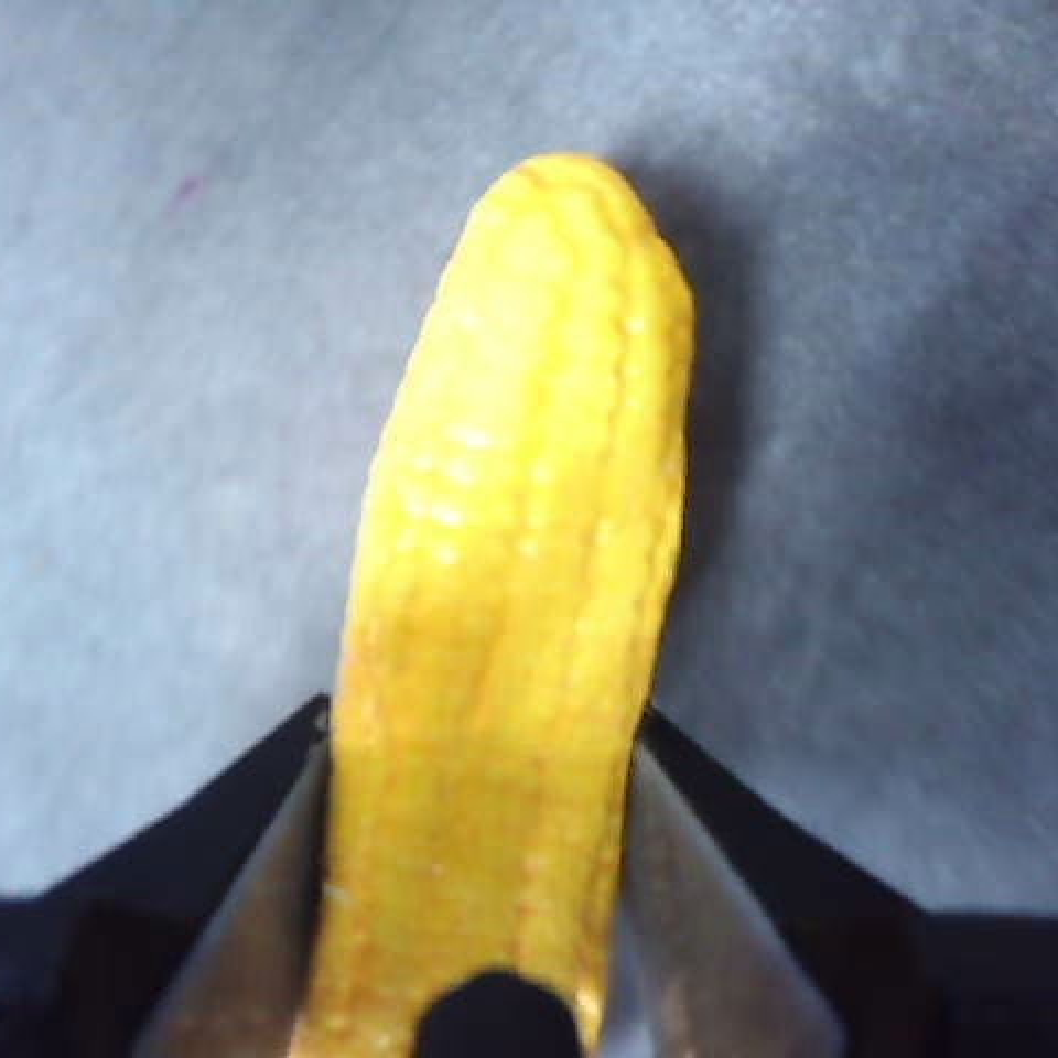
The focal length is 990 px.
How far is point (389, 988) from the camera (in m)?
0.107
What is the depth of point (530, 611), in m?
0.109
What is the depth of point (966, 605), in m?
0.138
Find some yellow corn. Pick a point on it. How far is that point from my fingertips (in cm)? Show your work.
Where the fingertips would meet: at (484, 716), depth ≈ 13.4 cm
Yellow corn: at (523, 497), depth ≈ 10.9 cm
Forward = object depth - fingertip depth = 10.9 - 13.4 = -2.5 cm
Right of the fingertips ≈ 0.4 cm
Down from the fingertips ≈ -2.9 cm
Straight-line distance = √(forward² + right² + down²) = √((-2.5)² + 0.4² + (-2.9)²) = 3.8 cm
